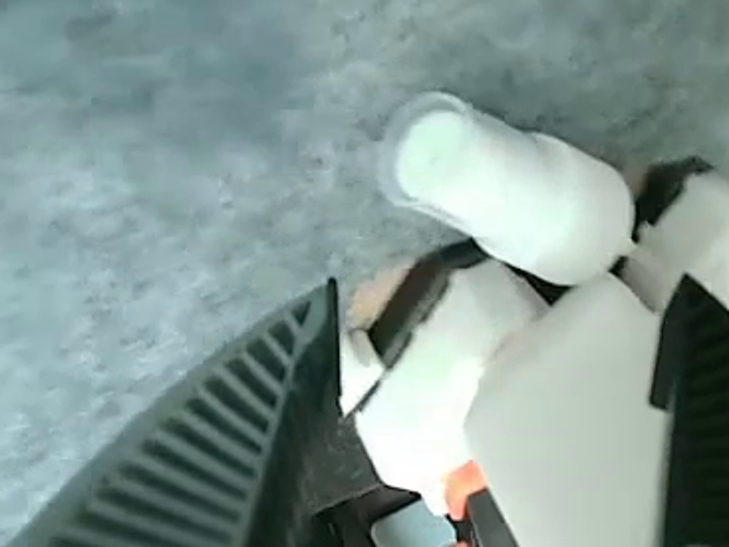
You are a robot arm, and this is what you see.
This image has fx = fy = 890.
[request] Relative to the camera, is the short white round-ended cylinder near [501, 187] nearer than pixel [388, 412]? Return a boolean.
[reply] true
[request] Relative to the camera, is pixel [485, 466] nearer than pixel [400, 102]? Return a boolean.
[reply] false
[request] Relative to the camera, is pixel [114, 323] nearer than pixel [82, 120]? Return a boolean.
[reply] false
[request] Relative to the camera, is pixel [722, 239] nearer than pixel [670, 516]? Return a boolean.
[reply] false
[request] Distance of the short white round-ended cylinder near [501, 187] relative to pixel [114, 323], in inches? Just the number.
[reply] 2.6
